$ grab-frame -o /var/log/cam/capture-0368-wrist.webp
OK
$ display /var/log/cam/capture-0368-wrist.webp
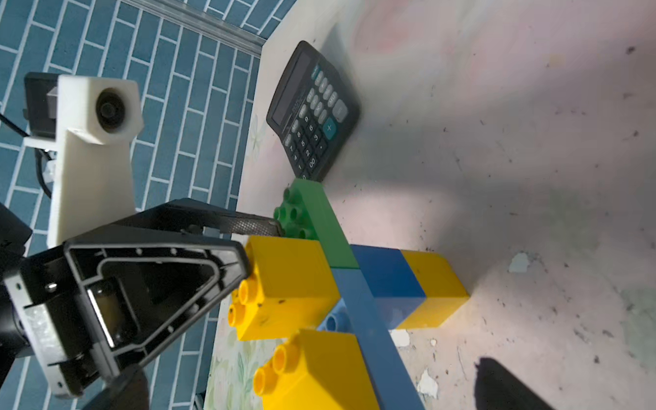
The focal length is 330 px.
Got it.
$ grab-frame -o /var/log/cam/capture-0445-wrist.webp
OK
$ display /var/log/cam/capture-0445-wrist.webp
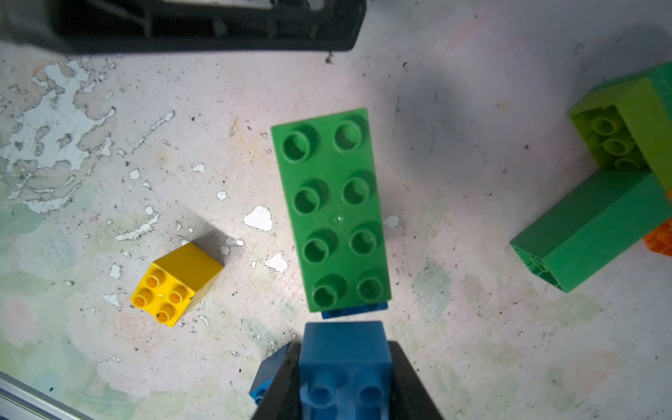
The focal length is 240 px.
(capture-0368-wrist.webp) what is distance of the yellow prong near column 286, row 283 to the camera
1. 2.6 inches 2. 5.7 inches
2. 5.7 inches
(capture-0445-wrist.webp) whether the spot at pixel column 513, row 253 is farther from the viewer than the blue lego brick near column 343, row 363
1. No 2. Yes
2. Yes
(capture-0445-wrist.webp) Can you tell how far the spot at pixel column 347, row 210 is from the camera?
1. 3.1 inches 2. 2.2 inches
1. 3.1 inches
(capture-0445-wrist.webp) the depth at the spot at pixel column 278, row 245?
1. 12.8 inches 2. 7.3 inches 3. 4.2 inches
2. 7.3 inches
